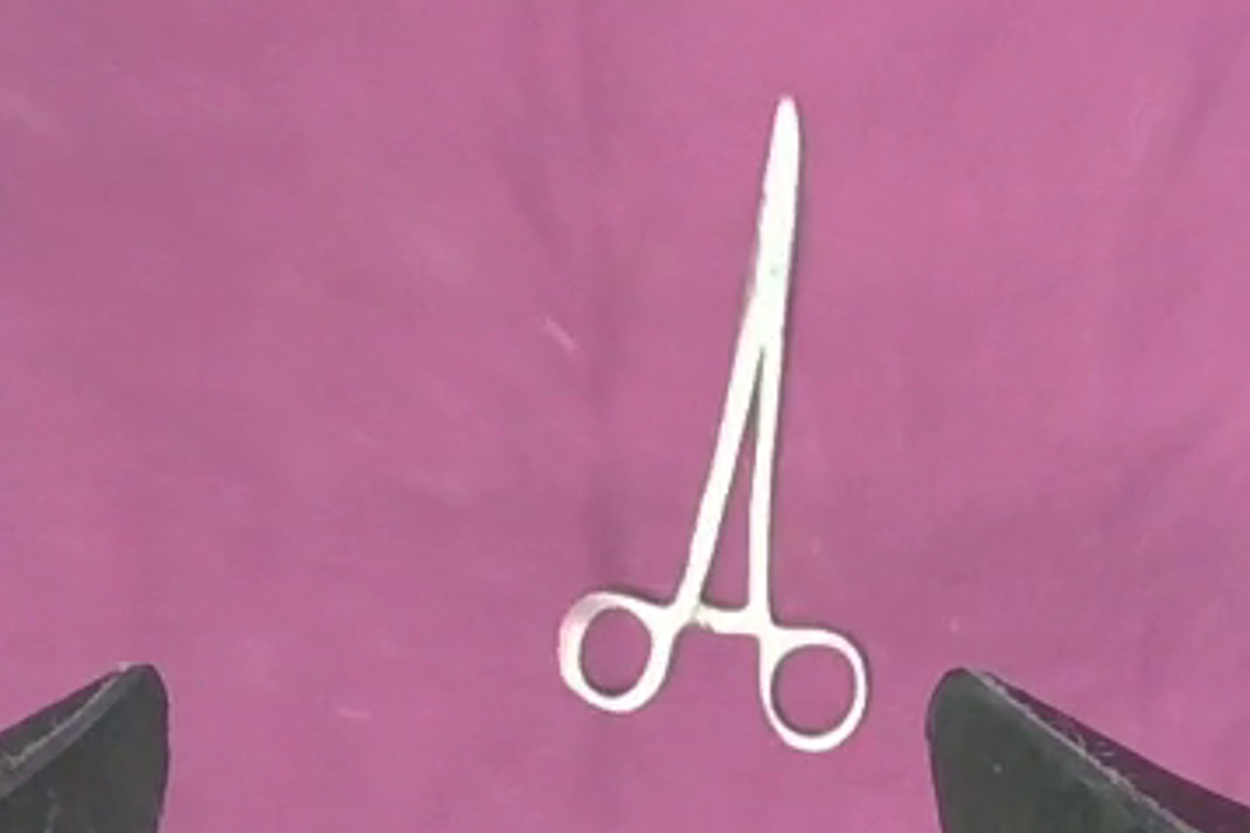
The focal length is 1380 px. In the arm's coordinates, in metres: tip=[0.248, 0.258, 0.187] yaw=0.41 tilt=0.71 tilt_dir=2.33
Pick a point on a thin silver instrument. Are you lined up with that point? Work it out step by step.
Thin silver instrument: pixel (761, 344)
Going straight down, the gripper lands at: (769, 464)
Gap right in the image ≈ -0.003 m
Gap up in the image ≈ 0.026 m
Image right, in the arm's axes = (cos(yaw), sin(yaw)) = (cos(0.41), sin(0.41)) = (0.917, 0.399)
Image up, in the arm's axes = (-sin(yaw), cos(yaw)) = (-0.399, 0.917)
Move = gap right × image right + gap up × image up = -0.003 × (0.917, 0.399) + 0.026 × (-0.399, 0.917) = (-0.013, 0.023) m
New position = tip + move = (0.248, 0.258) + (-0.013, 0.023) = (0.235, 0.281) m
Distance to move = √((-0.013)² + 0.023²) = 0.026 m
Lined up (within 0.02 m)? 0.026 ≥ 0.02, so no
